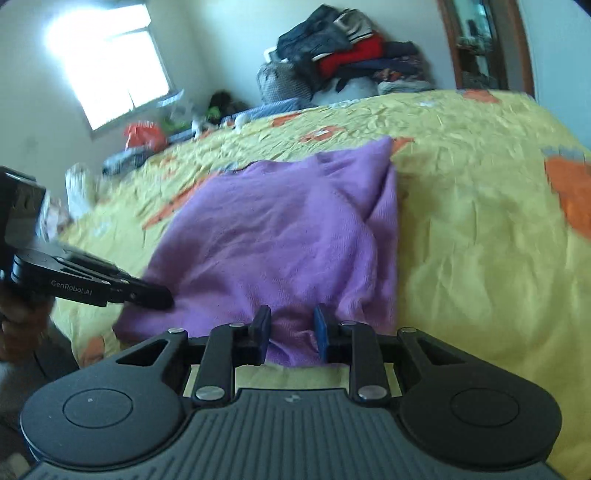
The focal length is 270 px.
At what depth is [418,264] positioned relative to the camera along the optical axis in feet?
0.59

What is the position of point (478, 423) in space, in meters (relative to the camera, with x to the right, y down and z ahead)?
(0.039, 0.037, 0.040)

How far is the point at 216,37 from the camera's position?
2.45 meters

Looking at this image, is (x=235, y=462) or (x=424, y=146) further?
(x=424, y=146)

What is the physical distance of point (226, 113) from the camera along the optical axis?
109.20 inches

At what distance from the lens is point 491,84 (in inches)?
98.35

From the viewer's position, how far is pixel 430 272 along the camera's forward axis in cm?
17.0

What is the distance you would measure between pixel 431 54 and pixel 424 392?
258.6 cm

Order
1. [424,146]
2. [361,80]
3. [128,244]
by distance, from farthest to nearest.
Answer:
[361,80]
[128,244]
[424,146]

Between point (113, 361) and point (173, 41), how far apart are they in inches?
141.89

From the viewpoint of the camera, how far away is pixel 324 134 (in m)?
0.52

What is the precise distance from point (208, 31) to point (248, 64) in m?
0.73

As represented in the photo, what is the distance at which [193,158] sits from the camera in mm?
756

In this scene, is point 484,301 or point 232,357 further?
point 484,301

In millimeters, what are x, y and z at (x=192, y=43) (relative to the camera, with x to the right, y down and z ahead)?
(-1238, -2502, 2533)

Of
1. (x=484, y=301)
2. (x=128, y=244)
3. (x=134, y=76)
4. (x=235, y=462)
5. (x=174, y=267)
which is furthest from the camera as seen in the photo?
(x=134, y=76)

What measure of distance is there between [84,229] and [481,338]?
877mm

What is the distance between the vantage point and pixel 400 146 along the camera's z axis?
1.194 ft

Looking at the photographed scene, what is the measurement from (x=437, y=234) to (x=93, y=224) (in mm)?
803

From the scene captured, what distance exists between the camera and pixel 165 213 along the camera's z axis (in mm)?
460

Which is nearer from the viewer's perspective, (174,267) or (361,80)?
(174,267)

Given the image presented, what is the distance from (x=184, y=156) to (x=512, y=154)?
88.6 cm

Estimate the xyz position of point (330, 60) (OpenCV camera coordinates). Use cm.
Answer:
(28.0, -143.7, 174.5)
